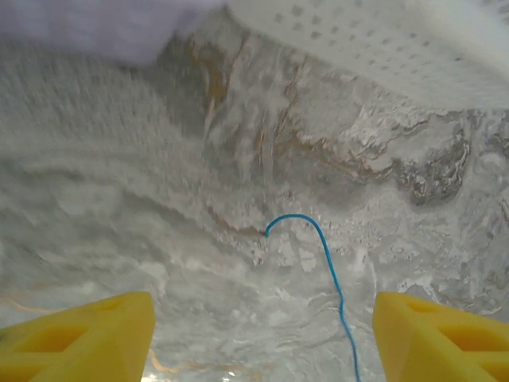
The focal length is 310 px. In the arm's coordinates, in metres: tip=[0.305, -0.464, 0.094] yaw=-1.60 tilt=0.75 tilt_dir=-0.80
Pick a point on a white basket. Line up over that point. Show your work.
White basket: at (439, 52)
Where the gripper would land: (184, 270)
Gap right in the image ≈ 0.084 m
Gap up in the image ≈ 0.097 m
Image right, in the arm's axes = (cos(yaw), sin(yaw)) = (cos(-1.60), sin(-1.60)) = (-0.029, -1.000)
Image up, in the arm's axes = (-sin(yaw), cos(yaw)) = (1.000, -0.029)
Move = gap right * image right + gap up * image up = 0.084 * (-0.029, -1.000) + 0.097 * (1.000, -0.029) = (0.095, -0.087) m
New position = tip + move = (0.305, -0.464) + (0.095, -0.087) = (0.400, -0.551) m
Distance to move = sqrt(0.095^2 + (-0.087)^2) = 0.129 m
Lined up already (within 0.02 m)? 0.129 >= 0.02, so no
